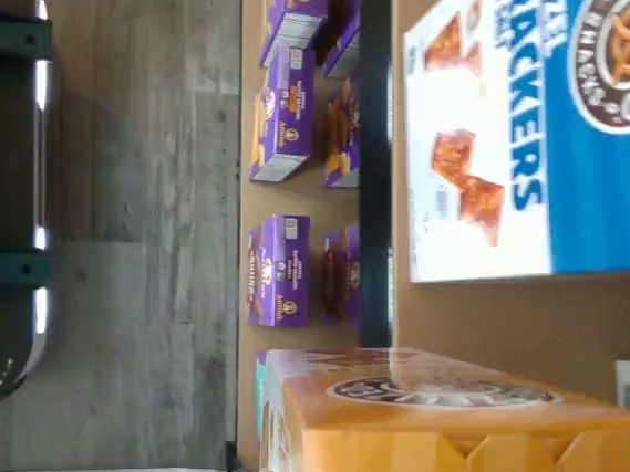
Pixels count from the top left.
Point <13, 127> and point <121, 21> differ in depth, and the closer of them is point <13, 127>.
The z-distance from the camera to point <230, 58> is 43.6 inches.
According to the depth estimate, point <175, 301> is 41.0 inches from the camera.
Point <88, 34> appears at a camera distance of 41.6 inches.
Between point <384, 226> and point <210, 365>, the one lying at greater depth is point <210, 365>.
